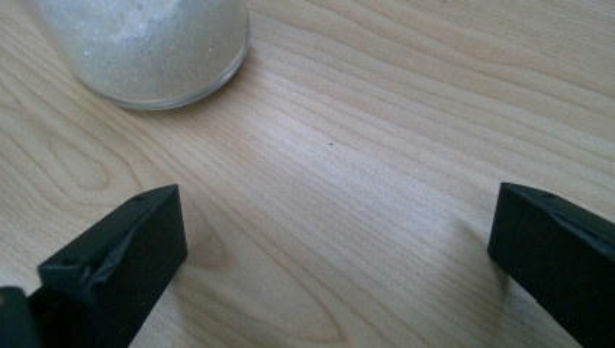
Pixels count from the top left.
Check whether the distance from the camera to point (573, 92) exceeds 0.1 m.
yes

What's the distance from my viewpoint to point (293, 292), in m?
0.122

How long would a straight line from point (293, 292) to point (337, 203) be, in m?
0.040

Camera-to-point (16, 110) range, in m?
0.162

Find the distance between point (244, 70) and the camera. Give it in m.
0.166

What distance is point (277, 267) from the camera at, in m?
0.126

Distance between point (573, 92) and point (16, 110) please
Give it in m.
0.284

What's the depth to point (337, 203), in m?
0.136

